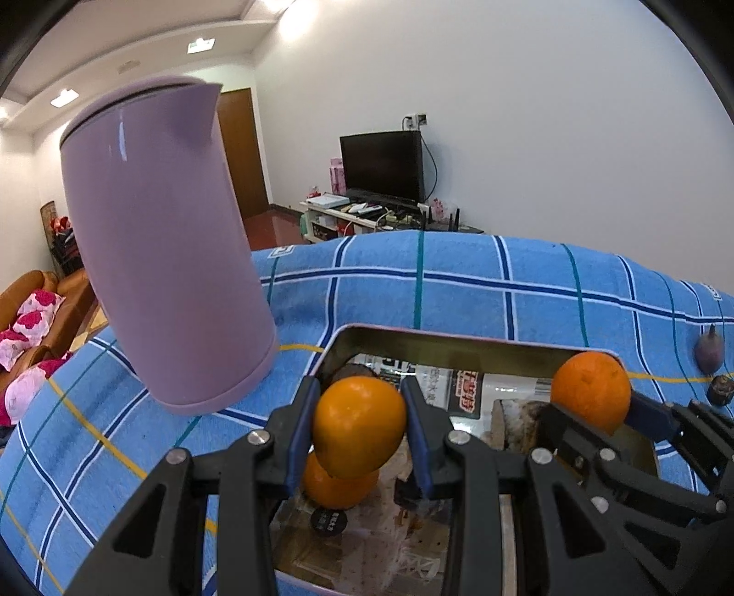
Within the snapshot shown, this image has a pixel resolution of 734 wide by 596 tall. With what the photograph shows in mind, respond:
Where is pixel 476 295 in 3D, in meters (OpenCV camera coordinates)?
(0.099, -0.016, 0.224)

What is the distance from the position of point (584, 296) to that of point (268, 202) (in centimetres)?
439.4

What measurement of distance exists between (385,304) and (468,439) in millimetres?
168

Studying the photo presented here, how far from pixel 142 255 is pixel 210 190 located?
5.7 cm

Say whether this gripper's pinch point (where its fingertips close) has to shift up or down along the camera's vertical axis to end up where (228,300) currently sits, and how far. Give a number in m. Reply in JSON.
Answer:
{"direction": "up", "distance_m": 0.044}

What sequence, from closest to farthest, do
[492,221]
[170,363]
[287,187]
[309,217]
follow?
[170,363]
[492,221]
[309,217]
[287,187]

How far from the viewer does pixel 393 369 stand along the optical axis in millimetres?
195

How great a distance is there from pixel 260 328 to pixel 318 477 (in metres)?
0.132

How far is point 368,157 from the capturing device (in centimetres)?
169.7

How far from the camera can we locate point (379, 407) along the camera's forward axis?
0.309 ft

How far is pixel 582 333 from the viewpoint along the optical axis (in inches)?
7.57

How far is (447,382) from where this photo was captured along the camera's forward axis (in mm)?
185

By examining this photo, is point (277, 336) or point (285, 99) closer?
point (277, 336)

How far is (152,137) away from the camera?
95 mm

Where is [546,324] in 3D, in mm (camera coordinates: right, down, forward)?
(160, 9, 203)

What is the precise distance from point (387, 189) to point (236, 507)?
187.1 cm

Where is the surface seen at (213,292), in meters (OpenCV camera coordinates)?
(-0.094, -0.013, 0.162)

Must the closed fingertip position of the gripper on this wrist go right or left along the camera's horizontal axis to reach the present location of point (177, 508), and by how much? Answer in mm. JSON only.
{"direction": "left", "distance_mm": 44}

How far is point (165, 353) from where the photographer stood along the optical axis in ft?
0.502

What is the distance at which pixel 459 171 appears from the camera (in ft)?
4.446

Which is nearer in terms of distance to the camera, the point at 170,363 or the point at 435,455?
the point at 435,455

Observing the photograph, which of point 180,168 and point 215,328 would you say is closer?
point 180,168

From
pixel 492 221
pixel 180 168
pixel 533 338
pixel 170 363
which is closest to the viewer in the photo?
pixel 180 168

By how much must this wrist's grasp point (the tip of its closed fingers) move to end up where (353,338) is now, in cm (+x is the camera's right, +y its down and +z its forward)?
(-0.4, -1.8, 5.8)

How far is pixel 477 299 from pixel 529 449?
13.7 cm

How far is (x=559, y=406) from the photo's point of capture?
0.099m

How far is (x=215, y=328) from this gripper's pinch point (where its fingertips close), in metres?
0.106
